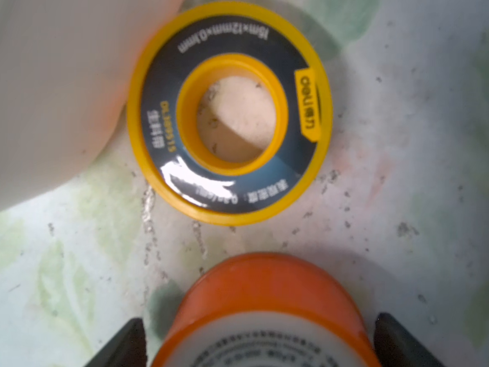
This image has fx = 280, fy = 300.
Query: Looking at the gripper, is the yellow-black roll at x=160, y=124 off to its left or its right?
Result: left
Query: Relative to the gripper's current aim, how far over and up or down is the orange roll at x=264, y=297, in cm? Just the number. Use signs: + is right and down.
Result: [0.3, -2.5]
Query: My hand camera: how far up or down to the yellow-black roll at x=160, y=124 from my aim, in cm? Just the number. Positive means down.
Result: -6.4
Query: How far ahead of the fingertips is the yellow-black roll at x=160, y=124, measured along the gripper's pointing direction, in cm? Just the number.
Result: 0.9
